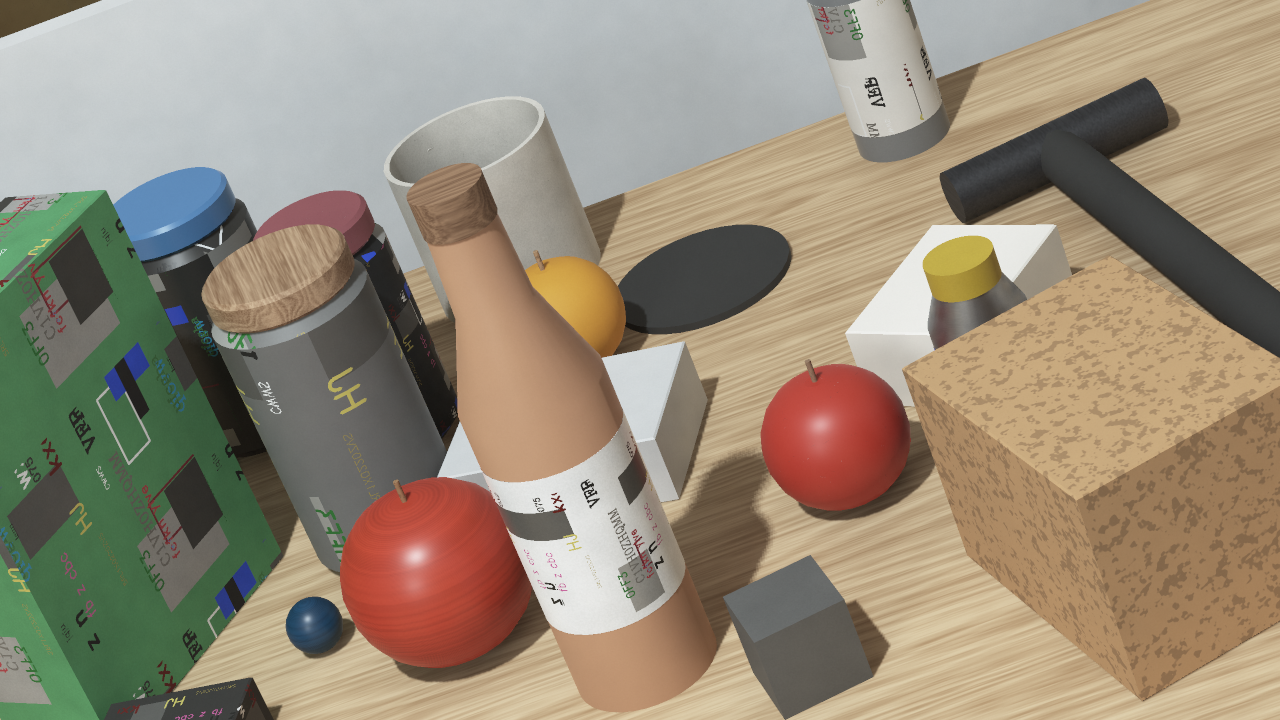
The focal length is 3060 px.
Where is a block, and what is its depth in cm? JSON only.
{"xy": [798, 636], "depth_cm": 116.9}
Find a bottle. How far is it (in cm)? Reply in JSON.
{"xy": [562, 463], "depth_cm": 116.4}
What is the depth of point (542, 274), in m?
1.448
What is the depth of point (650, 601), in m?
1.200
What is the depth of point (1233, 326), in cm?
128.6
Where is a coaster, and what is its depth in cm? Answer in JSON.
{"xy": [704, 278], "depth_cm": 150.3}
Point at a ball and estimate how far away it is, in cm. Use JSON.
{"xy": [314, 625], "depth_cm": 132.2}
